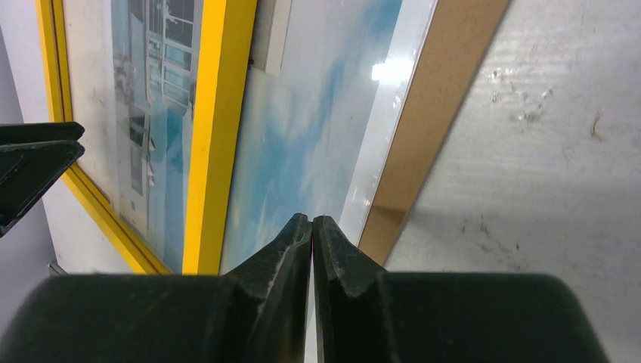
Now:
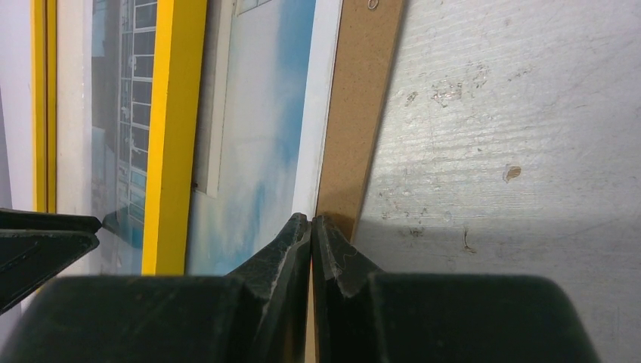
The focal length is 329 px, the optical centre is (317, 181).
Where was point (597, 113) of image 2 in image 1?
out of view
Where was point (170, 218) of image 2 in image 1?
[225, 96]
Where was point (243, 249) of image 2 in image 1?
[308, 133]
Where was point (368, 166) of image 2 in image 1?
[485, 42]
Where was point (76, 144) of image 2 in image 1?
[89, 13]
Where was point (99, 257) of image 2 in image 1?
[127, 141]
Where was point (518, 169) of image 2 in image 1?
out of view
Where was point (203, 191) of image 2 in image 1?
[261, 69]
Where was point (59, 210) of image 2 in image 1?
[73, 91]
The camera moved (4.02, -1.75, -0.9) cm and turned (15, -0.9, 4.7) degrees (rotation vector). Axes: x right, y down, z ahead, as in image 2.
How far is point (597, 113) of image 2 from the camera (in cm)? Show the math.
In image 1: out of view, so can't triangulate
Depth ≈ 9.4 cm
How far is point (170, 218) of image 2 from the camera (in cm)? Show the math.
In image 1: (225, 96)
Lens distortion: small
With the camera's turn undone = (225, 96) rotated by (-15, 0.9, -4.7) degrees = (230, 191)
Shift in x = 230 − 170 = 60 px
Pixels from centre = 230 − 317 = -87 px
Depth = (focal length × move right − pixels from centre × move ahead) / shift = (329 × 4.02 − (-87) × (-0.9)) / 60 = (1322.58 − 78.3) / 60 = 1244.28 / 60 = 20.7 cm
